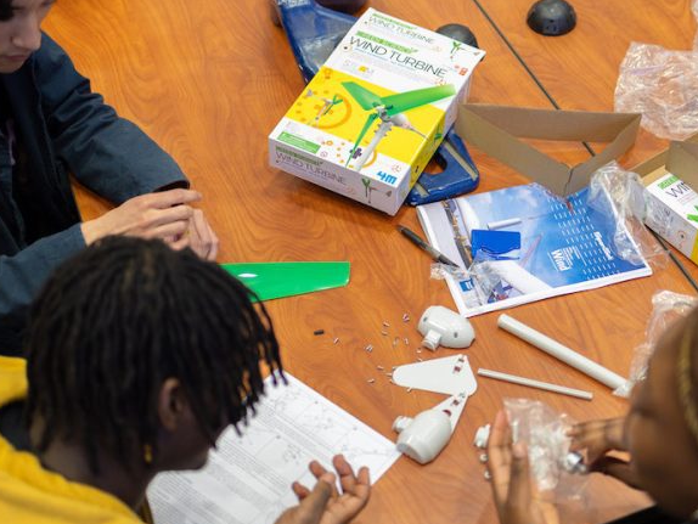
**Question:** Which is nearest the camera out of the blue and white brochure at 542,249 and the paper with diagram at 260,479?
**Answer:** The paper with diagram is closer to the camera.

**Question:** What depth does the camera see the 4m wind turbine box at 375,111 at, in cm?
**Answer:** Close to 184.3 cm.

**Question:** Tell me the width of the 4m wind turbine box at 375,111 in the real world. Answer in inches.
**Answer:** Just about 7.3 in.

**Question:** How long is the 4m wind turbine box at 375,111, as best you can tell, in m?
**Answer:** Somewhere around 0.262 m.

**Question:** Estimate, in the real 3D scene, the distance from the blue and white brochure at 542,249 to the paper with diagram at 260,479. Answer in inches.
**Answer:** Estimated: 19.0 in.

